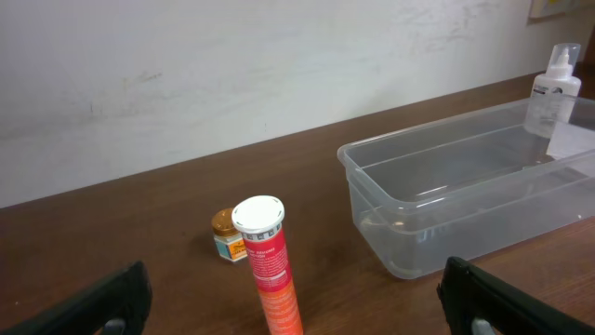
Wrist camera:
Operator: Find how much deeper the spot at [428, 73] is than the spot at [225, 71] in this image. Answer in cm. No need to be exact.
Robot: 14 centimetres.
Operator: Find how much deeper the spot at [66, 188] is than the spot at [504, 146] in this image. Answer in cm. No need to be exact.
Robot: 16 centimetres.
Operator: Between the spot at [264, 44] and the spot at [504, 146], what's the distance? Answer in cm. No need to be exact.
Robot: 43 centimetres.
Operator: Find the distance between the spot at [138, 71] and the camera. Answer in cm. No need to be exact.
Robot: 52 centimetres.
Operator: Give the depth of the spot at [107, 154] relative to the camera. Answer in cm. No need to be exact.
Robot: 56 centimetres.
